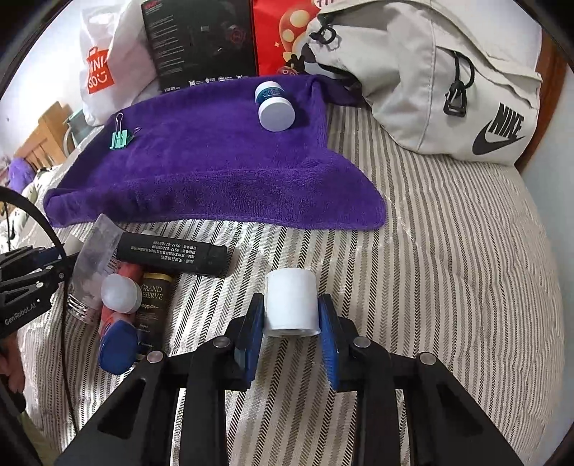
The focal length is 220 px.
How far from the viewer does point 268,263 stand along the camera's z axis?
5.51 inches

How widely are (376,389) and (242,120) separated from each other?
10.53 inches

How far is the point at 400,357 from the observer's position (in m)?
0.068

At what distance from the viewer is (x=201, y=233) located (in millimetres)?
152

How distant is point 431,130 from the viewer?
0.162m

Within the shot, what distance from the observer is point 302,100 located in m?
0.228

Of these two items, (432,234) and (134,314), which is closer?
(134,314)

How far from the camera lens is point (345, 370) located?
0.209ft

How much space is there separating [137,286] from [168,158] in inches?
5.75

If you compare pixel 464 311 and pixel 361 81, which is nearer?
pixel 464 311

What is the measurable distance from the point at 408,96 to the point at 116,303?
27.7 centimetres

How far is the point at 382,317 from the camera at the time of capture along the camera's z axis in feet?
0.394

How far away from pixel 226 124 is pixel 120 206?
149 millimetres

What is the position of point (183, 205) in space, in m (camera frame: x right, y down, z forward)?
(-0.079, -0.028, 0.146)

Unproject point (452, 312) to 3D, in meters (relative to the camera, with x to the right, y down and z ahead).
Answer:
(0.110, 0.047, 0.117)

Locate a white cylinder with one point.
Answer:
(291, 301)

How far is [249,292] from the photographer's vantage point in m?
0.130

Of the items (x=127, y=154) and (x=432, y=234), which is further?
(x=127, y=154)
